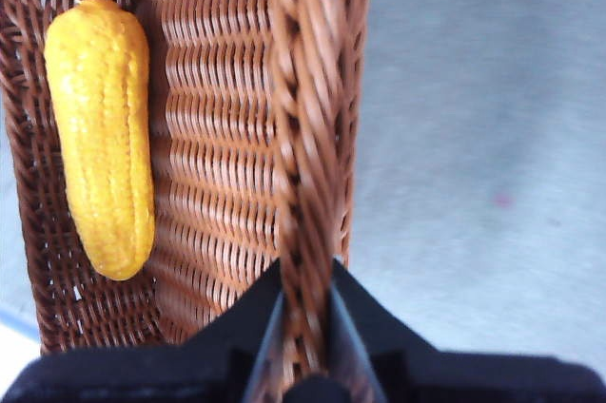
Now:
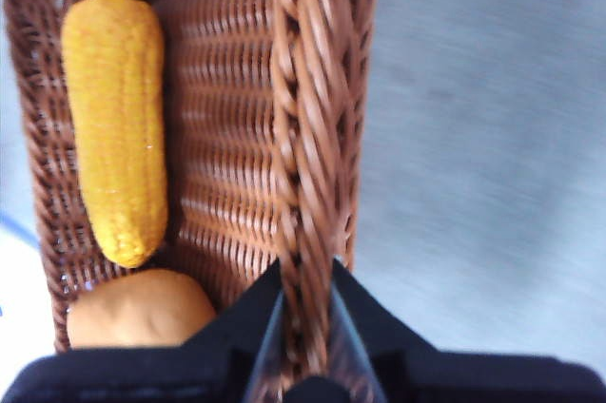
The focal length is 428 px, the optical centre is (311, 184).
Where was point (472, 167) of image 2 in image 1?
hidden
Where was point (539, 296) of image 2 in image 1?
[378, 274]
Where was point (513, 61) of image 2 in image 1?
hidden
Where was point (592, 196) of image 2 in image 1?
[400, 197]
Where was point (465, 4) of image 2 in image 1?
hidden
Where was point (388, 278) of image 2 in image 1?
hidden
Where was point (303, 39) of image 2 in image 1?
moved
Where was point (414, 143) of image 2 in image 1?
hidden
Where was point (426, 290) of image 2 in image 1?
hidden
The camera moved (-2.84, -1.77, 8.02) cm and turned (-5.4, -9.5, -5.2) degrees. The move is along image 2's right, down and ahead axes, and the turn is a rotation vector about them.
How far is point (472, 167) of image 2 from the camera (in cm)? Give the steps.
Match in image 1: hidden, so can't triangulate
Depth by eye: about 24.8 cm
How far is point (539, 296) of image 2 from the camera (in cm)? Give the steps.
Match in image 1: (378, 274)
Lens distortion: small
Without the rotation = (378, 274) rotated by (5.4, 9.5, 5.2) degrees = (445, 244)
Parallax in x = 445 - 539 = -94 px
Pixels from centre = 445 - 311 = 134 px
Depth = (focal length * move right - pixels from centre * move ahead) / parallax = (428 * (-2.84) - 134 * 8.02) / (-94) = (-1215.52 - 1074.68) / (-94) = -2290.2 / (-94) = 24.4 cm
